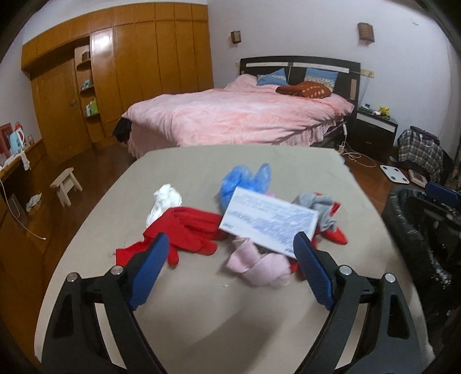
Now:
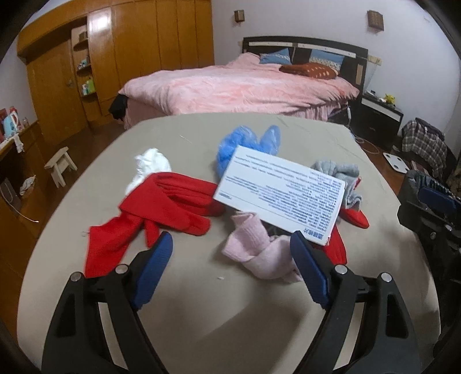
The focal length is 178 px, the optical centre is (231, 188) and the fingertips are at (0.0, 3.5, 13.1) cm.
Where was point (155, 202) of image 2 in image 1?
[173, 230]
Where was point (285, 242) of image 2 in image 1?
[272, 257]
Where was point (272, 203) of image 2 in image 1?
[262, 230]
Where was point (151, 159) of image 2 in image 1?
[166, 194]
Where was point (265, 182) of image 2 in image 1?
[256, 215]
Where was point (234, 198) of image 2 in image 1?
[234, 227]
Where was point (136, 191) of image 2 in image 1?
[157, 221]
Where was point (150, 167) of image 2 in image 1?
[166, 201]
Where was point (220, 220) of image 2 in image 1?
[224, 243]
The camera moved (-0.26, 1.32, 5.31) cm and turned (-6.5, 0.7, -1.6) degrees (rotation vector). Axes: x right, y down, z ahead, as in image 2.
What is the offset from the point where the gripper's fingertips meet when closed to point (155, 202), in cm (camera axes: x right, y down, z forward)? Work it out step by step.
Match in image 1: (173, 230)
Lens distortion: too large to triangulate
Depth by eye ≈ 15.5 cm
Right of the camera ≈ -7.1 cm
Down from the camera ≈ 1.3 cm
From the fingertips = (right, down, depth) - fingertips = (-7.1, 1.3, 15.5) - (0.0, 3.5, 13.1) = (-7.1, -2.2, 2.4) cm
Between the fingers? no
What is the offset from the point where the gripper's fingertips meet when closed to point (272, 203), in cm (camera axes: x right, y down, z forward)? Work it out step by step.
Match in image 1: (262, 230)
Lens distortion: small
Corrected for the turn = (262, 230) rotated by (6.5, -0.7, 1.6) degrees = (258, 210)
Shift in x = 258 - 272 = -14 px
Pixels from centre = 258 - 231 = 27 px
Depth = (focal length × move right - pixels from centre × move ahead) / shift = (178 × (-0.26) - 27 × 5.31) / (-14) = (-46.28 - 143.37) / (-14) = -189.65 / (-14) = 13.5 cm
Right of the camera = (x - centre x) × depth / focal length = (272 - 231) × 13.5 / 178 = 3.1 cm
Down from the camera = (y - centre y) × depth / focal length = (203 - 188) × 13.5 / 178 = 1.1 cm
From the fingertips = (right, down, depth) - fingertips = (3.1, 1.1, 13.5) - (0.0, 3.5, 13.1) = (3.1, -2.4, 0.4) cm
Between the fingers? no
